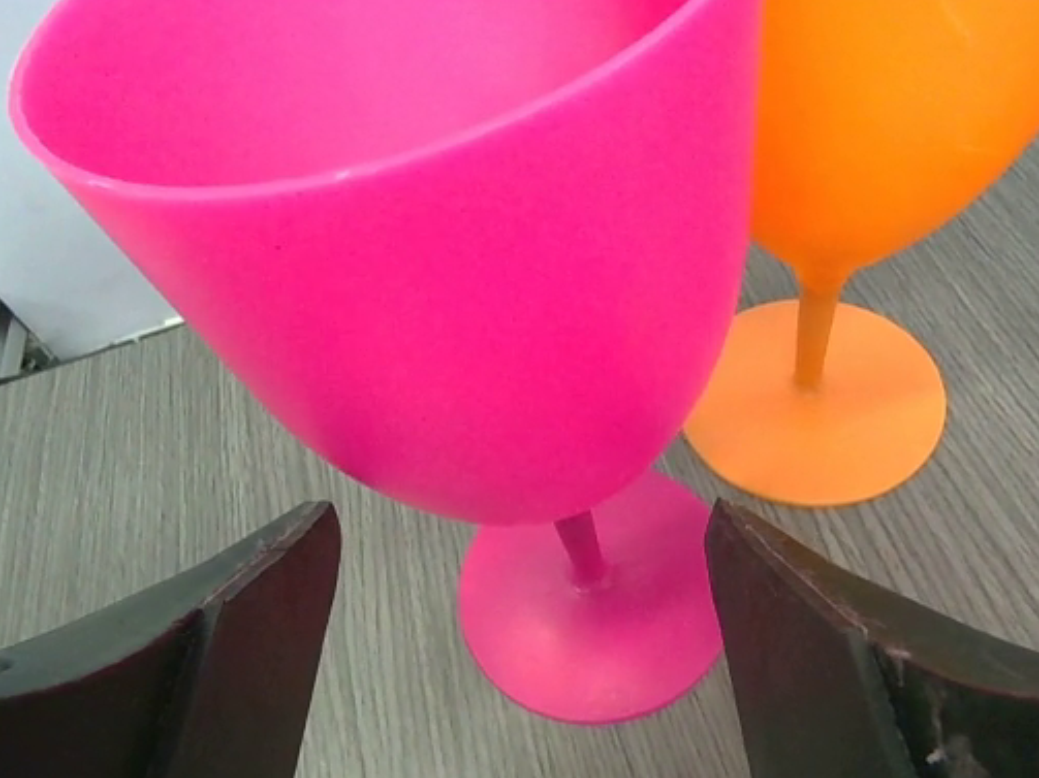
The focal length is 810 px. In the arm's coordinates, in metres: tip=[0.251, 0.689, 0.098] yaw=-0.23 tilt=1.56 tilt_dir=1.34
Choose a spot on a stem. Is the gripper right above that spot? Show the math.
Stem: at (591, 560)
Going straight down, the gripper lands at: (570, 670)
Offset right in the picture ≈ 0.009 m
Offset up in the picture ≈ 0.020 m
Picture right, in the arm's axes = (cos(yaw), sin(yaw)) = (cos(-0.23), sin(-0.23)) = (0.974, -0.228)
Picture up, in the arm's axes = (-sin(yaw), cos(yaw)) = (0.228, 0.974)
Move = offset right * picture right + offset up * picture up = 0.009 * (0.974, -0.228) + 0.020 * (0.228, 0.974) = (0.013, 0.017) m
New position = tip + move = (0.251, 0.689) + (0.013, 0.017) = (0.264, 0.706) m
Distance to move = sqrt(0.013^2 + 0.017^2) = 0.021 m
Lined up (within 0.02 m)? 0.021 >= 0.02, so no
